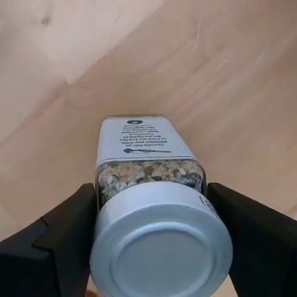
how much do we translate the arm in the plane perpendicular to the gripper's axis to target the white-capped spice jar near (149, 169)
No need to be exact. Answer: Left: 1 millimeter, up: 17 millimeters.
